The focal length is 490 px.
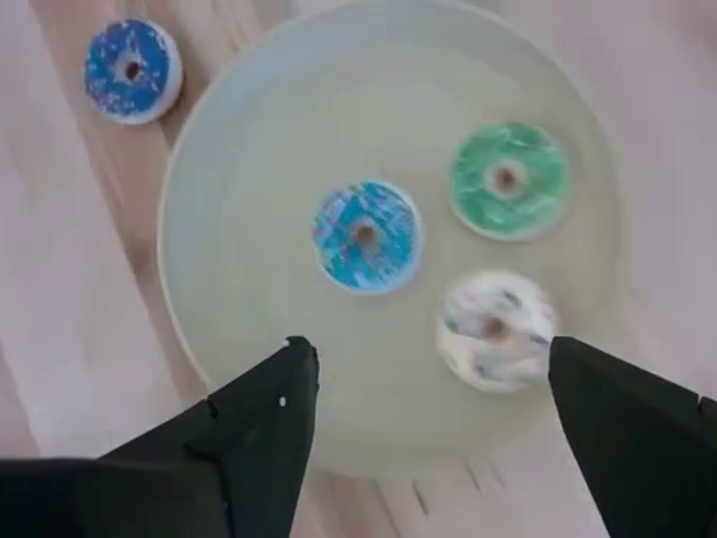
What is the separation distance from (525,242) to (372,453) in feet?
0.36

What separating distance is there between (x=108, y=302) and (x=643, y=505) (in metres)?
0.25

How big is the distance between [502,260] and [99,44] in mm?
218

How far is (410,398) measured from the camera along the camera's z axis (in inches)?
8.31

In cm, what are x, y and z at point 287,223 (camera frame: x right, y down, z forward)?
(-3.3, -2.1, 22.9)

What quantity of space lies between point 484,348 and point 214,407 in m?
0.14

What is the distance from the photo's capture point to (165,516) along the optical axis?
4.8cm

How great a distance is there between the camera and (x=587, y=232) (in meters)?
0.19

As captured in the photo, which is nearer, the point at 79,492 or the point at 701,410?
the point at 79,492

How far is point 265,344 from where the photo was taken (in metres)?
0.23

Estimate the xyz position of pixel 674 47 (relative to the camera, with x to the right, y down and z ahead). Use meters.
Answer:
(0.135, -0.095, 0.199)

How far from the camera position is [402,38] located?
0.21m

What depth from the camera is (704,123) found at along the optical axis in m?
0.20

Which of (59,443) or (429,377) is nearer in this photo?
(429,377)

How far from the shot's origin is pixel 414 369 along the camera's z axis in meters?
0.21

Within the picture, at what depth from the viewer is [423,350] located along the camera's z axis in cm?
21.3

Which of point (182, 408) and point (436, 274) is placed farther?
point (182, 408)

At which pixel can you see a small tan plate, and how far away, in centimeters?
[253, 165], 23.1 centimeters
